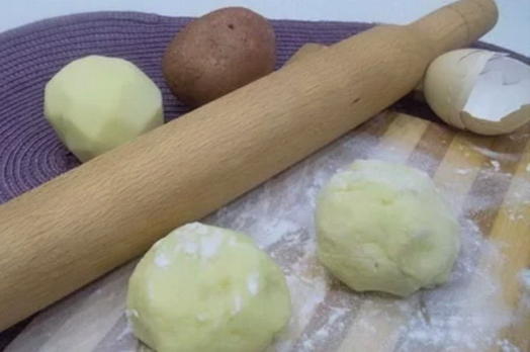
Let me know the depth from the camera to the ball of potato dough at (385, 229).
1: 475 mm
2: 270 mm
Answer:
1
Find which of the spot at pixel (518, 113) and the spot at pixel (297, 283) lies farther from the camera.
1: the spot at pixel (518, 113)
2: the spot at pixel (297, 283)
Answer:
1
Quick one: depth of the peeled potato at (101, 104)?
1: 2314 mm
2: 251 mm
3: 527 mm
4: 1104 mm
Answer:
3
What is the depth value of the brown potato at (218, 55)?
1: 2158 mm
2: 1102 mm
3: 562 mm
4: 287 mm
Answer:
3
